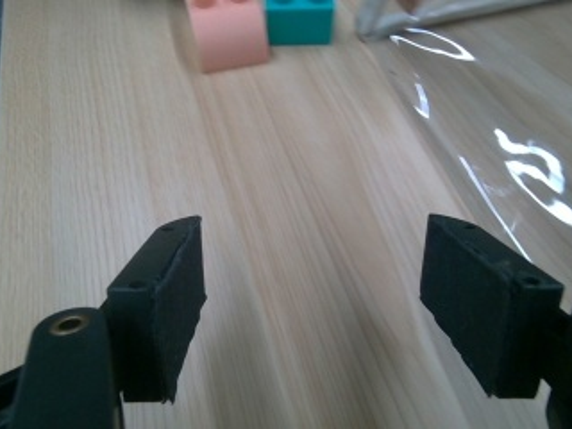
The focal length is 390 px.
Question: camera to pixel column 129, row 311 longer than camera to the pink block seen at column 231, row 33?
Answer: No.

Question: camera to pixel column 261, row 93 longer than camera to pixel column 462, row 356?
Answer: Yes.

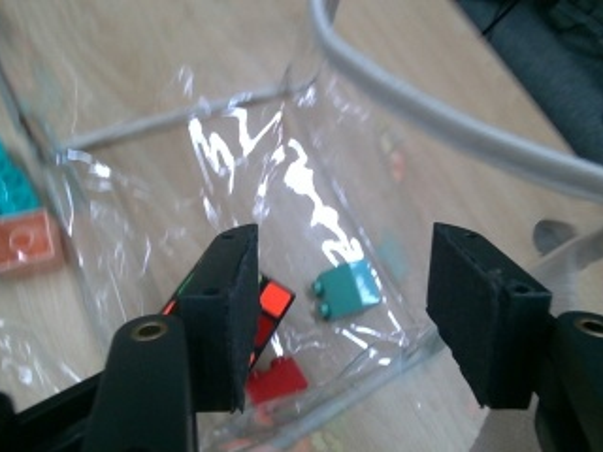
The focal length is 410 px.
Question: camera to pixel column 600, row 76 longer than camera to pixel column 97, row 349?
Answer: Yes.

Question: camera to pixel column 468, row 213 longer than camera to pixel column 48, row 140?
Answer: Yes.

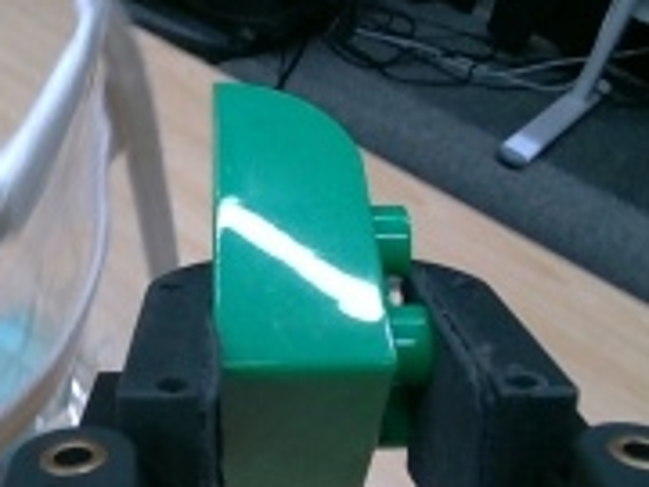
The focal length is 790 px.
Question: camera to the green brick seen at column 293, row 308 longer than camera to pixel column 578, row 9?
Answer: No.

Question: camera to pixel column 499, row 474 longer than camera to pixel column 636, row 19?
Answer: No.

